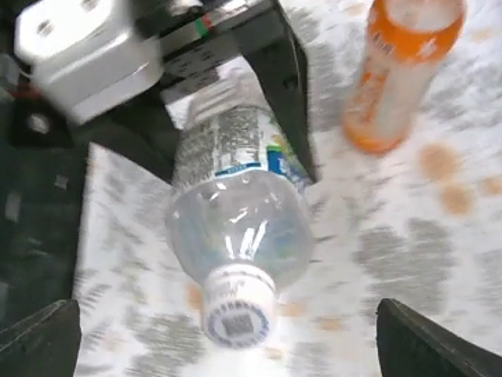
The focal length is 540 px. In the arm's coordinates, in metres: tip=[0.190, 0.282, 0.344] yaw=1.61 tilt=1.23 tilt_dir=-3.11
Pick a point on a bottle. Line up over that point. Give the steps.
Bottle: at (417, 10)
Where the gripper would land: (226, 354)
Gap right in the picture ≈ 0.122 m
Gap up in the picture ≈ 0.228 m
Picture right, in the arm's axes = (cos(yaw), sin(yaw)) = (cos(1.61), sin(1.61)) = (-0.039, 0.999)
Picture up, in the arm's axes = (-sin(yaw), cos(yaw)) = (-0.999, -0.039)
Move = gap right × picture right + gap up × picture up = 0.122 × (-0.039, 0.999) + 0.228 × (-0.999, -0.039) = (-0.233, 0.113) m
New position = tip + move = (0.190, 0.282) + (-0.233, 0.113) = (-0.043, 0.395) m
Distance to move = √((-0.233)² + 0.113²) = 0.259 m
Already lined up (within 0.02 m)? 0.259 ≥ 0.02, so no
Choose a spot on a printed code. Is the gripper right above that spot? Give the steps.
Printed code: at (236, 326)
Where the gripper would land: (226, 354)
Gap right in the picture ≈ 0.003 m
Gap up in the picture ≈ 0.009 m
Picture right, in the arm's axes = (cos(yaw), sin(yaw)) = (cos(1.61), sin(1.61)) = (-0.039, 0.999)
Picture up, in the arm's axes = (-sin(yaw), cos(yaw)) = (-0.999, -0.039)
Move = gap right × picture right + gap up × picture up = 0.003 × (-0.039, 0.999) + 0.009 × (-0.999, -0.039) = (-0.009, 0.003) m
New position = tip + move = (0.190, 0.282) + (-0.009, 0.003) = (0.181, 0.285) m
Distance to move = √((-0.009)² + 0.003²) = 0.009 m
Lined up (within 0.02 m)? 0.009 < 0.02, so yes
